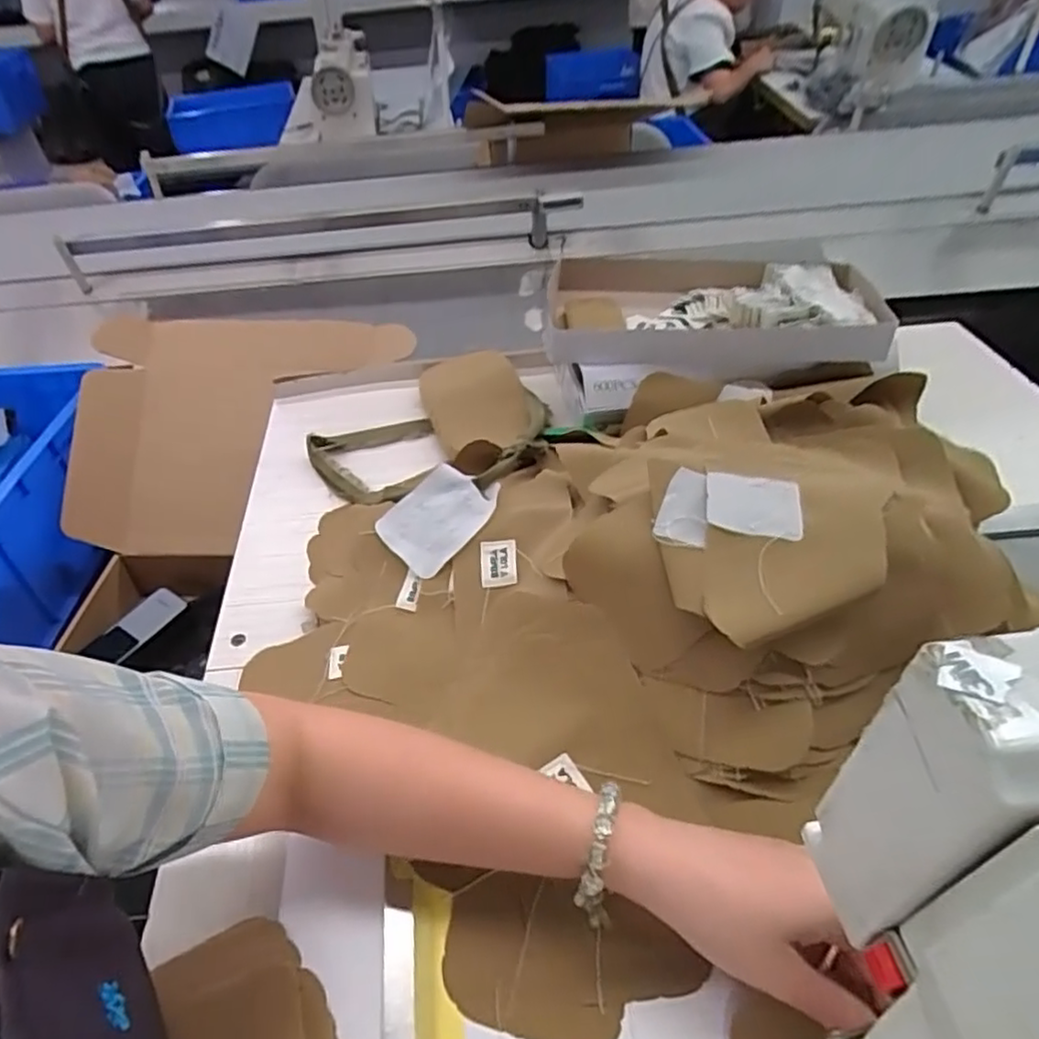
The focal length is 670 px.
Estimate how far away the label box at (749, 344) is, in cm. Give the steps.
Edges: (545, 315), (897, 326)
Physical size ≈ 37.1 cm
Size in the image = √((897 − 545)² + (326 − 315)²) = 352 px
Depth = focal length × physical size / size in the image = 670 × 37.1 / 352 = 70.6 cm
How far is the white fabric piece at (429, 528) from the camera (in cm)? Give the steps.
Edges: (495, 485), (410, 572)
Physical size ≈ 10.1 cm
Size in the image = √((495 − 410)² + (572 − 485)²) = 122 px
Depth = focal length × physical size / size in the image = 670 × 10.1 / 122 = 55.5 cm
